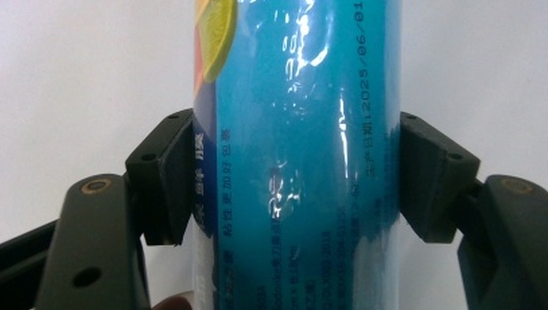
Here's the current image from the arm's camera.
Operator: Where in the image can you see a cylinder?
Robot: 298,162
